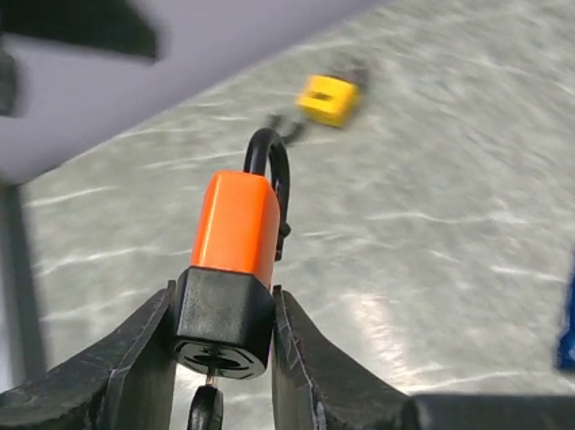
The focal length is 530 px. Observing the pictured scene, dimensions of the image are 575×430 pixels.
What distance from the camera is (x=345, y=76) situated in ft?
1.78

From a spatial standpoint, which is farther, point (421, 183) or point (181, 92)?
point (181, 92)

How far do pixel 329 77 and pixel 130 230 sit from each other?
0.24m

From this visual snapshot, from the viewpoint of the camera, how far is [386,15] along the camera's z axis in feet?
1.89

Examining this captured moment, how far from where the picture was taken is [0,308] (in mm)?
487

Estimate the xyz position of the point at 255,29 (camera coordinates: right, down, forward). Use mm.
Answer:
(-36, -202, 584)

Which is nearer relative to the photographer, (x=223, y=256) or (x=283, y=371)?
(x=283, y=371)

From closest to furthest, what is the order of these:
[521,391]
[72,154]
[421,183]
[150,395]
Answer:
[150,395]
[521,391]
[421,183]
[72,154]

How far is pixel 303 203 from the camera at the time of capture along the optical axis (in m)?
0.48

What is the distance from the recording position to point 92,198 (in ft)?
1.76

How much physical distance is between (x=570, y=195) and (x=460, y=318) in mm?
132

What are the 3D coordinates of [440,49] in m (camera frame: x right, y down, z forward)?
(0.147, -0.160, 0.534)

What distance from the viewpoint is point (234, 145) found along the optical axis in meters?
0.53

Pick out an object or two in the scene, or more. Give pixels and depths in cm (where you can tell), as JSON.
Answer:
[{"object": "yellow padlock", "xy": [328, 96], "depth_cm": 50.1}, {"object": "orange padlock", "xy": [236, 240], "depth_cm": 12.0}, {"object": "shackle", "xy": [271, 165]}]

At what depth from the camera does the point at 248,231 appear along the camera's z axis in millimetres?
121

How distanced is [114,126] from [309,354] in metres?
0.57

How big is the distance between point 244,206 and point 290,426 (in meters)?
0.09

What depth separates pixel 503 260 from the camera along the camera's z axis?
41.3 cm
